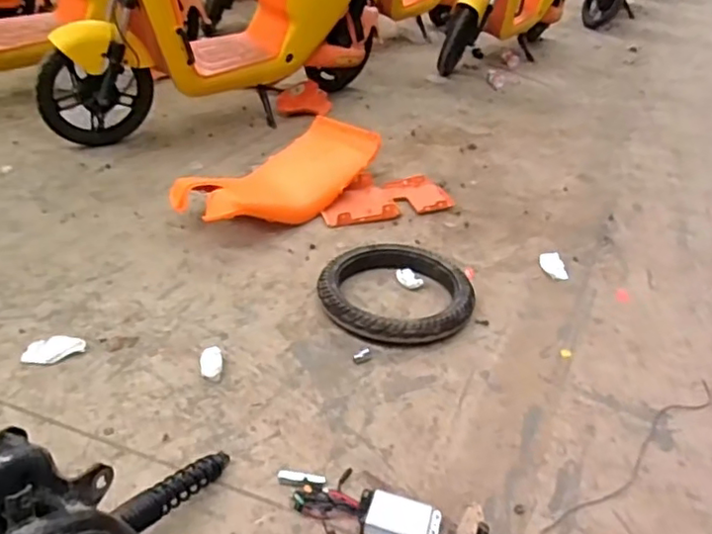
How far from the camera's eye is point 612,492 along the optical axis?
106.7 cm

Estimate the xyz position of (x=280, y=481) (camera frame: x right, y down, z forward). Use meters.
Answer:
(-0.126, 0.357, 1.023)

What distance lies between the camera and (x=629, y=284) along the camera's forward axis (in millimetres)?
1595

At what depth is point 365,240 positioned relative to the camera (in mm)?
1697

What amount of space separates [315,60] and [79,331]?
61.38 inches

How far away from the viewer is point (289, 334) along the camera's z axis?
53.20 inches

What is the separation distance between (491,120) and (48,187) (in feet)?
5.620

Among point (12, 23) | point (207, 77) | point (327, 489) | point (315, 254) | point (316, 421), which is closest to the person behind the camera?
point (327, 489)

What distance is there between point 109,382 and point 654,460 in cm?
103.9

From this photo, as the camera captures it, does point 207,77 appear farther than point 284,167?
Yes

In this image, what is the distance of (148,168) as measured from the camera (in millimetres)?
2005

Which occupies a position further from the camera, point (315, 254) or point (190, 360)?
point (315, 254)

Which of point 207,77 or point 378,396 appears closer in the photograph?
point 378,396

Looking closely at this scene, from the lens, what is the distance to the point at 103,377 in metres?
1.209

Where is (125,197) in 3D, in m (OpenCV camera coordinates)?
(-0.686, -0.207, 1.824)

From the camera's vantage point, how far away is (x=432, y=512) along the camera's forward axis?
0.959m

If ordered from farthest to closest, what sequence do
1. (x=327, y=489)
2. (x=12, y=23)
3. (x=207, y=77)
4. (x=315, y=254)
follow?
(x=12, y=23) → (x=207, y=77) → (x=315, y=254) → (x=327, y=489)

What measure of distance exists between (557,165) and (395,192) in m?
0.710

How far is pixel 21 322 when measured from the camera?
1.320 meters

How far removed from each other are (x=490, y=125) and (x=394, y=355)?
5.028 feet

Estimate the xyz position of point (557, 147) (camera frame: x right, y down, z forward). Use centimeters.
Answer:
(78.1, -46.2, 238.3)

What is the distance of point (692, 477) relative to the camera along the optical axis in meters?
1.094

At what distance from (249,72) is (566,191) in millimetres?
1191
